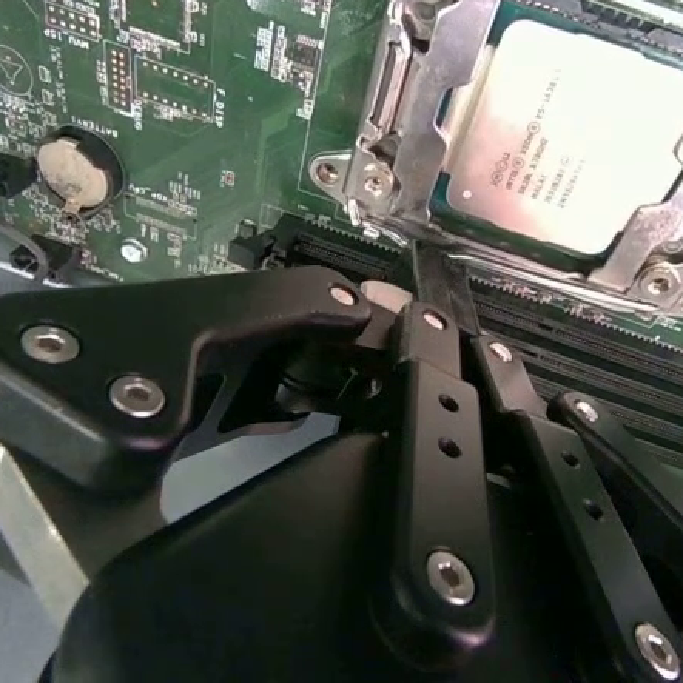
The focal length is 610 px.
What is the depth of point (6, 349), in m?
0.07
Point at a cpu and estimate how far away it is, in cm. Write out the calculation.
Pixel: (597, 128)
Edges: (529, 247), (609, 12)
Apparent size = √((609 − 529)² + (247 − 12)²) = 248 px
Real size ≈ 5.3 cm
Depth = focal length × real size / apparent size = 610 × 5.3 / 248 = 13.0 cm
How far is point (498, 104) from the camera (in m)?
0.12
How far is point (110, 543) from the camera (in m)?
0.06
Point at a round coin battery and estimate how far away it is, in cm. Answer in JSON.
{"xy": [77, 173], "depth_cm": 16.1}
